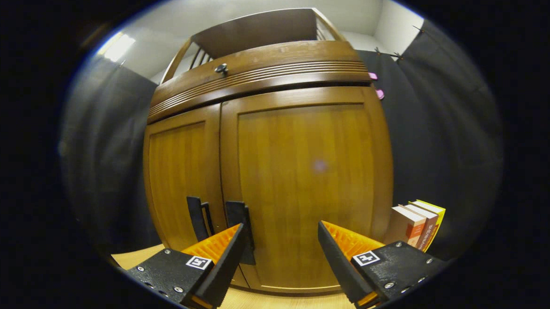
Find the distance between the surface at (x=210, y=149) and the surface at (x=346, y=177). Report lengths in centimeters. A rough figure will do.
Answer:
Around 25cm.
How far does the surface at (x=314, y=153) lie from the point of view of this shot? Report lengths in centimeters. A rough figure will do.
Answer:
22cm.
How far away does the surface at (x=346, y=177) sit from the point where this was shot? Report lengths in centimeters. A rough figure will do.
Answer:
About 21cm.
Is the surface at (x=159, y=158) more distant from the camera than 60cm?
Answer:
no
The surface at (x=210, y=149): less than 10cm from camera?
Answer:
no
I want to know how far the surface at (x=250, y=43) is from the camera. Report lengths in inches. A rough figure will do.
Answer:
I'd say 23in.
